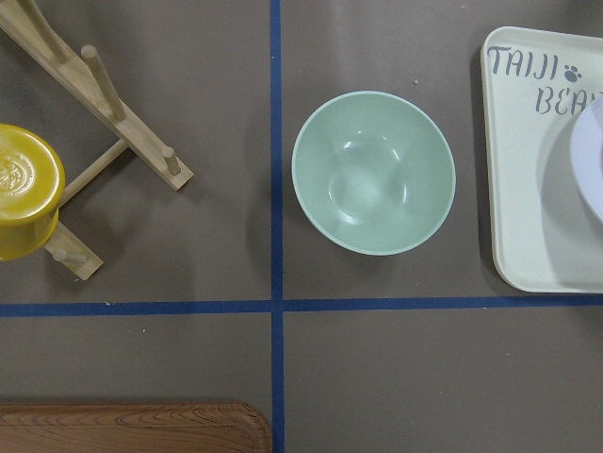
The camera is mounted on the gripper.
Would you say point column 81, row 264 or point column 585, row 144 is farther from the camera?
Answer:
point column 585, row 144
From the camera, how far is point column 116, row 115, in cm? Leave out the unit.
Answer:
33.4
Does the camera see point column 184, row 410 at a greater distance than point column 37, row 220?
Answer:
yes
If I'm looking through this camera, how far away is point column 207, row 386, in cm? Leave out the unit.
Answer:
35.3
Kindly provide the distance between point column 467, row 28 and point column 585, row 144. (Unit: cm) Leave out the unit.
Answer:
16.7
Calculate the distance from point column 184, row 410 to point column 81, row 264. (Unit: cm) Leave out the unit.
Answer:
13.6
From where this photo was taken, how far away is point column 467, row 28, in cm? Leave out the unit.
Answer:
44.5
